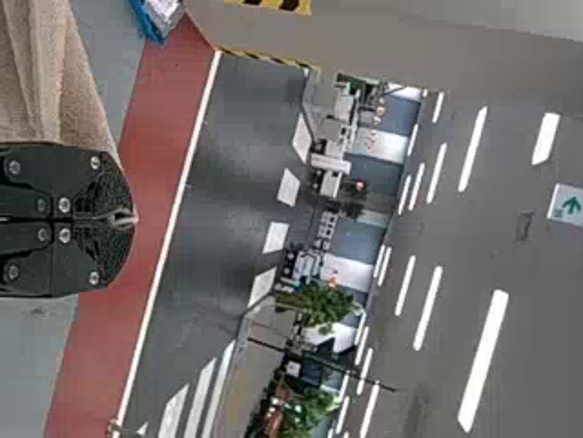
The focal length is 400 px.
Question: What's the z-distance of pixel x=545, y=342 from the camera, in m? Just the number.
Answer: 2.73

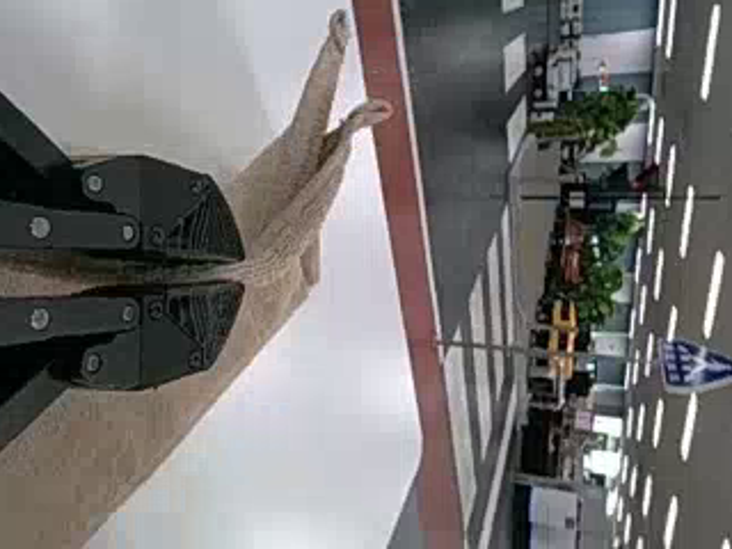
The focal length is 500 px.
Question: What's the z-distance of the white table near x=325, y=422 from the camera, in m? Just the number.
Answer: 0.54

